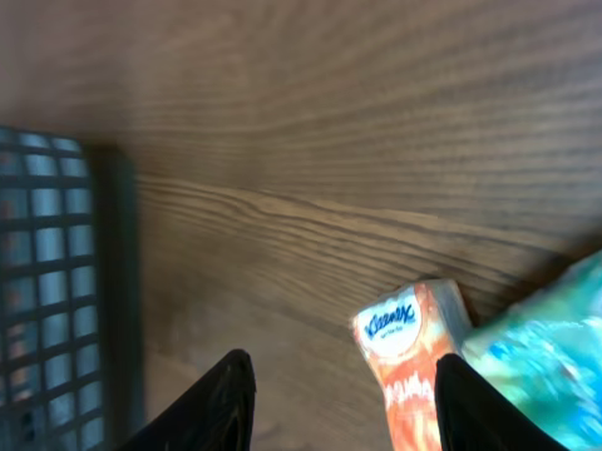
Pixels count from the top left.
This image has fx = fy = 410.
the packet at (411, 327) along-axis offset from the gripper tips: 7.2 centimetres
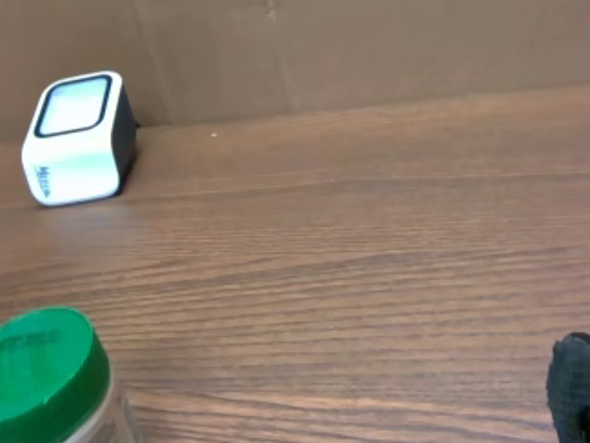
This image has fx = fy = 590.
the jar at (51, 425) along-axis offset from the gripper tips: 9.5 centimetres
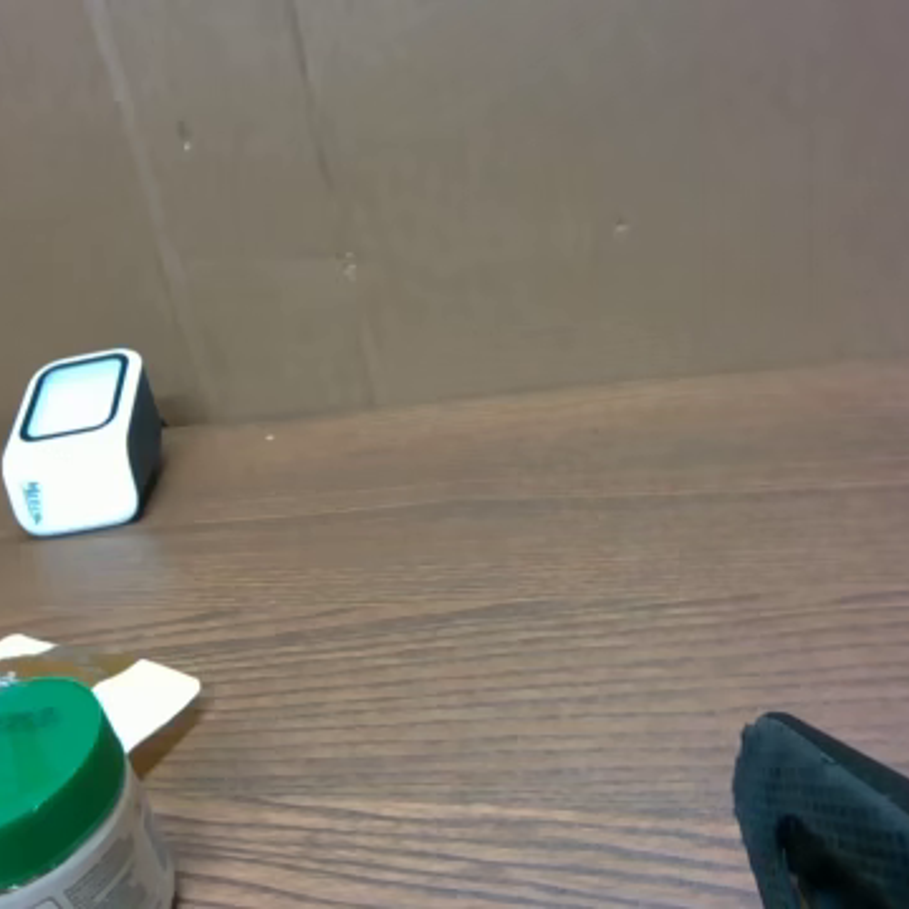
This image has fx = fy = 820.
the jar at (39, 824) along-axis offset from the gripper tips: 9.6 centimetres
